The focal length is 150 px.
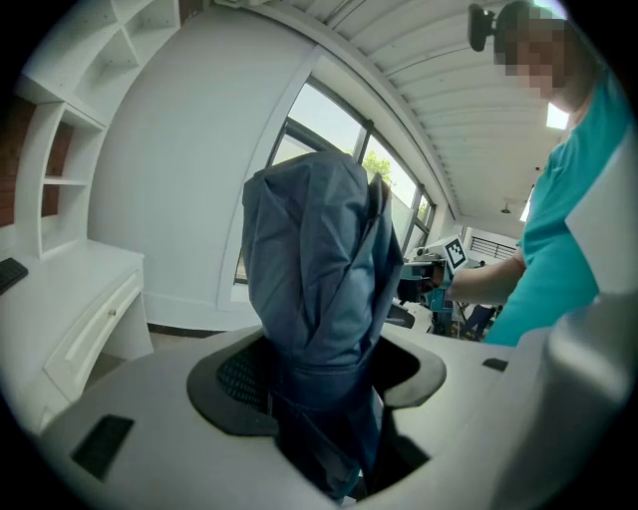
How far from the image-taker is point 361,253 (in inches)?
2.82

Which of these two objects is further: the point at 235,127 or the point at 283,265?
the point at 235,127

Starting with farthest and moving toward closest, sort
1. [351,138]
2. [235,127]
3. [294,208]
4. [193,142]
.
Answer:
[351,138] → [235,127] → [193,142] → [294,208]

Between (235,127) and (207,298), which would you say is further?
(207,298)

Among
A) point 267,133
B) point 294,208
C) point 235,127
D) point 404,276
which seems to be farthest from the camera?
point 267,133

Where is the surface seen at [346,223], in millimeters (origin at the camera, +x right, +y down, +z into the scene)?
(14, -14, 71)

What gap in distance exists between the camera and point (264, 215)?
7.6 cm

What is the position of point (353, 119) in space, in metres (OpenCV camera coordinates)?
(0.435, -1.622, 1.443)

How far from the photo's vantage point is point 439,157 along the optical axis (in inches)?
73.26

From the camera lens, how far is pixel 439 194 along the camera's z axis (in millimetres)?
2434

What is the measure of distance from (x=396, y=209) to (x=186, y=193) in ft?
8.295

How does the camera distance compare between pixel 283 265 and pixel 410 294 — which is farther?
pixel 410 294

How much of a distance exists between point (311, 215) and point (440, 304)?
0.331m

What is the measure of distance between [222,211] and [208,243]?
0.220 m

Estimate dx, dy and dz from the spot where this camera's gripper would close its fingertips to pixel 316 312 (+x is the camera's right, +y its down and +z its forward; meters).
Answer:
(-0.008, -0.024, -0.039)

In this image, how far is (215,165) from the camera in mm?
722

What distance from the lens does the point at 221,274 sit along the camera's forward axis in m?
0.919

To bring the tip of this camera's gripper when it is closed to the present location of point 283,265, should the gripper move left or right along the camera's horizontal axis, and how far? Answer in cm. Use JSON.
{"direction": "left", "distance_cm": 2.5}

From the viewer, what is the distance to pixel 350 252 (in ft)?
0.235

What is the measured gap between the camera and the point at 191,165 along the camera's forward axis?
0.646m

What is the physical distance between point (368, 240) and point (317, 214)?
0.092 feet

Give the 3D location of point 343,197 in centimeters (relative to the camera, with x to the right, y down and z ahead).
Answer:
(1.3, -2.7, 7.0)

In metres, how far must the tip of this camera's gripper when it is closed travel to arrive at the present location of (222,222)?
0.977

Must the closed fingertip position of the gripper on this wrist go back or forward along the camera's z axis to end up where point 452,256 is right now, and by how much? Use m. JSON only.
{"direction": "forward", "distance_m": 0.123}

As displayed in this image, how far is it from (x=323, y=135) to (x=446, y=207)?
3108 mm

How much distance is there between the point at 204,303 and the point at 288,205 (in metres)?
1.196

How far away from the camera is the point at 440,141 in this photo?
1.538 meters
